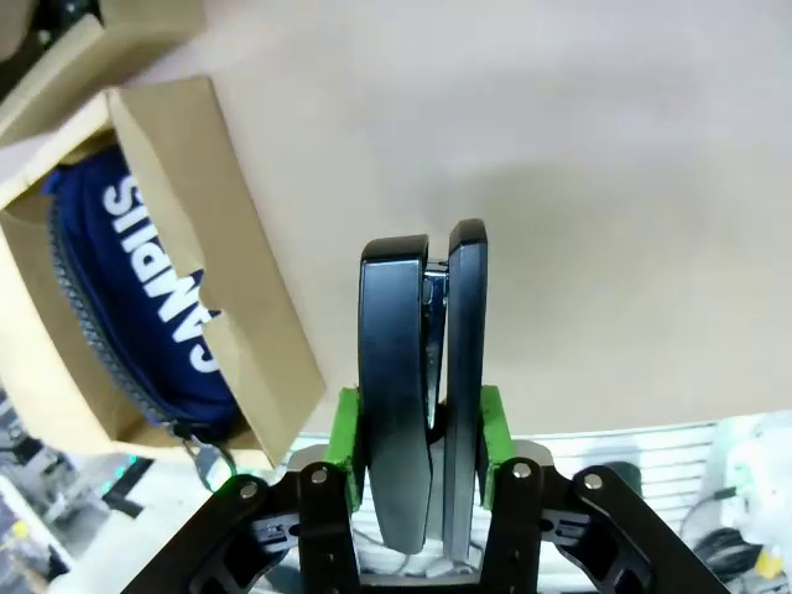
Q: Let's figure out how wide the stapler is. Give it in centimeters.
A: Around 3.3 cm, I'd say.
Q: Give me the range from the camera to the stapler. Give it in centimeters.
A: The stapler sits about 11.9 cm away.
